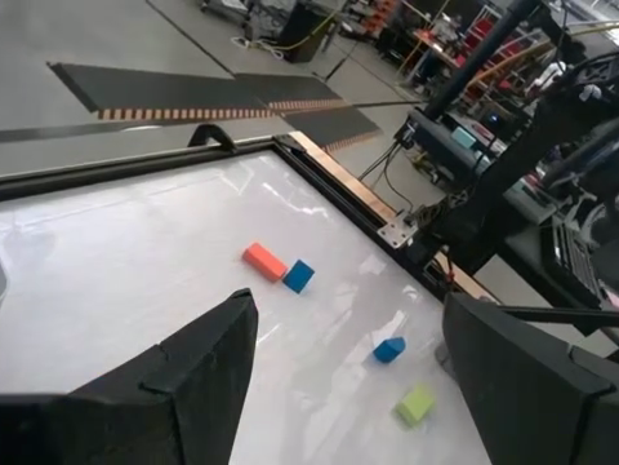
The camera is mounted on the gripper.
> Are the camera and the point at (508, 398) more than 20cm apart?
nope
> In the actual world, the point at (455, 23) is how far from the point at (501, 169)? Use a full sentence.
The Euclidean distance from the point at (455, 23) to the point at (501, 169) measures 546.5cm.
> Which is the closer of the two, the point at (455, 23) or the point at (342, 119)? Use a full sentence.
Comparing the point at (455, 23) with the point at (342, 119), the nearer to the camera is the point at (342, 119).
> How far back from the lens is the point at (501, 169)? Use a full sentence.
From where the picture was taken, the point at (501, 169) is about 65.7cm away.
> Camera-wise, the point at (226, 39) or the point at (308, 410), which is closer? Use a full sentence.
Checking the point at (226, 39) against the point at (308, 410), the one with less depth is the point at (308, 410).
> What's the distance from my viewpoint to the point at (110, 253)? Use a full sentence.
By my estimate, the point at (110, 253) is 47.4cm from the camera.
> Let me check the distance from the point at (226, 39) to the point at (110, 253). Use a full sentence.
From the point at (226, 39) to the point at (110, 253) it is 383.4cm.
